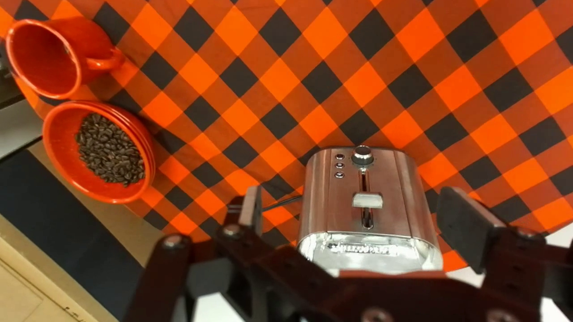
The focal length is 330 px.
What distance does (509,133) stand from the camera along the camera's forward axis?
1.357 ft

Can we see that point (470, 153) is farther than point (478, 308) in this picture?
Yes

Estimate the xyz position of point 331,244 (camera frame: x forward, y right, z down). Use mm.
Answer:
(335, 44, 84)

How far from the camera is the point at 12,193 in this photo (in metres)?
0.729

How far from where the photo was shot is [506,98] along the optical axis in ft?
1.287

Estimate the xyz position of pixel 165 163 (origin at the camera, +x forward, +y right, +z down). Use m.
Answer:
(0.529, -0.198, 0.002)

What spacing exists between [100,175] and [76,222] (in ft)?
1.329

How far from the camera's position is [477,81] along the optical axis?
38.8 cm

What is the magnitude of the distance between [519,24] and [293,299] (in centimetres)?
40.7

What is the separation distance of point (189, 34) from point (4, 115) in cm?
81.3

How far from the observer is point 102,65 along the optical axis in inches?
15.40

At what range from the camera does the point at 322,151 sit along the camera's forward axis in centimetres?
44.5

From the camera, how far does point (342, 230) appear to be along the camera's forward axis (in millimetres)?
333

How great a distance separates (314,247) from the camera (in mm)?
341

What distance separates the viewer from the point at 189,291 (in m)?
0.109

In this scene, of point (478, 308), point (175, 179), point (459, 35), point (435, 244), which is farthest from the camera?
point (175, 179)

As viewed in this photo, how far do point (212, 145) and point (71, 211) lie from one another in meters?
0.556

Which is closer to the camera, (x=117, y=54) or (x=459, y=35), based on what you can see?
(x=459, y=35)

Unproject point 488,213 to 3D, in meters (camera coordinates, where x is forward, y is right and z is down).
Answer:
(0.131, 0.080, 0.020)

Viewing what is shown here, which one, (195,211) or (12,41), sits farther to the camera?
(195,211)

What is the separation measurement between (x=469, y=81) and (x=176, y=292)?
1.345ft

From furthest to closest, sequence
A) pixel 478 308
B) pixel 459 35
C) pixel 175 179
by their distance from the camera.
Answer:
pixel 175 179
pixel 459 35
pixel 478 308

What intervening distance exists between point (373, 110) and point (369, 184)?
0.107 meters
